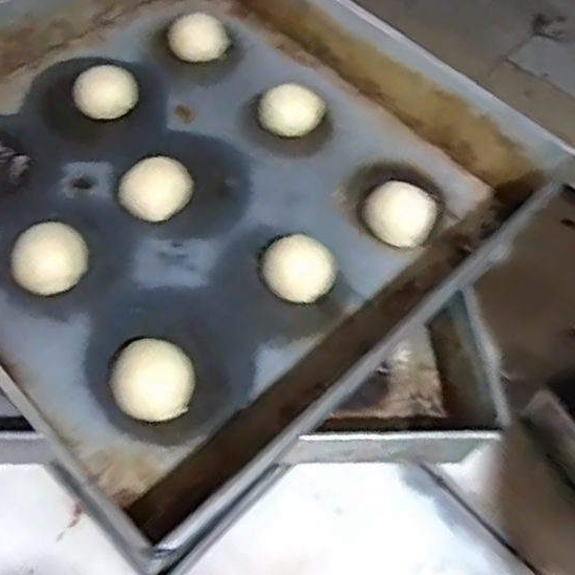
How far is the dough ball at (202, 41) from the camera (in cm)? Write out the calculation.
Edges: (166, 38), (229, 38)
True size ≈ 5.8 cm
Size in the image = 229 − 166 = 63 px
Focal length ≈ 720 px
Distance from the camera = focal length × true size / size in the image = 720 × 5.8 / 63 = 66.3 cm
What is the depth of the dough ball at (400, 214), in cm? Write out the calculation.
Edges: (361, 211), (439, 211)
True size ≈ 6.0 cm
Size in the image = 439 − 361 = 78 px
Distance from the camera = focal length × true size / size in the image = 720 × 6.0 / 78 = 55.4 cm
